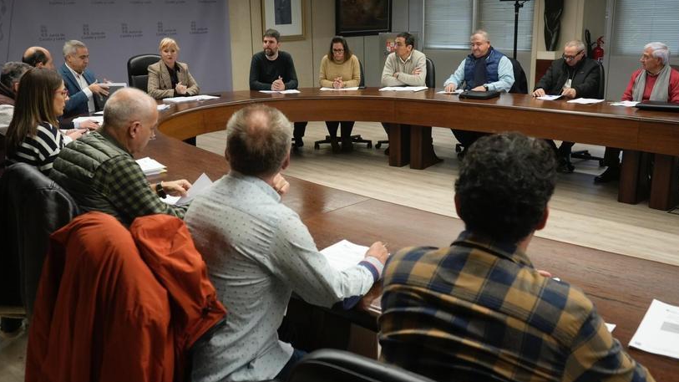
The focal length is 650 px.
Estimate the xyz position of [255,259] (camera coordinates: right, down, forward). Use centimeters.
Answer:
(-20, 16, 153)

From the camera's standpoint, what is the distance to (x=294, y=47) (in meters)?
8.70

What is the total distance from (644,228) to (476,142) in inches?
135

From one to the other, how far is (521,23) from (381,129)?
257 centimetres

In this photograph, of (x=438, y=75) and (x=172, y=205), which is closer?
(x=172, y=205)

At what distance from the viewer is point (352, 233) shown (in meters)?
2.21

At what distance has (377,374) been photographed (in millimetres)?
949

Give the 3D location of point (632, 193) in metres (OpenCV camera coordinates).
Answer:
(2.12, 0.02, 4.72)

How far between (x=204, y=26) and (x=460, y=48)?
3.74 m

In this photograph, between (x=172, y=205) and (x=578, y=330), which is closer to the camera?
(x=578, y=330)

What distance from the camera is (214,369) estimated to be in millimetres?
1569

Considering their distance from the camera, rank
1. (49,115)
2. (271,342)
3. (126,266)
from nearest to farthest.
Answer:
(126,266)
(271,342)
(49,115)

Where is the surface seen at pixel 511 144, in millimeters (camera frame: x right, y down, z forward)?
(317, -86, 1204)

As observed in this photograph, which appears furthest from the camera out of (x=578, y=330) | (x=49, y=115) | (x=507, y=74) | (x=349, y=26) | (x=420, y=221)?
(x=349, y=26)

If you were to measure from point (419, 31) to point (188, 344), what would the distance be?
8.86 meters

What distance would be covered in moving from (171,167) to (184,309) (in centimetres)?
180

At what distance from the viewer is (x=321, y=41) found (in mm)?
9072

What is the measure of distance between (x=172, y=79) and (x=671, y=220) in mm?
4041

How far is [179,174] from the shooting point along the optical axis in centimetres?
299

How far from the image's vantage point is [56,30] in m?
6.40

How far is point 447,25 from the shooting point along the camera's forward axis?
9.50m

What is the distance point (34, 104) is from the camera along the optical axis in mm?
2730

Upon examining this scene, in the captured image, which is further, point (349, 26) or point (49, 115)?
point (349, 26)
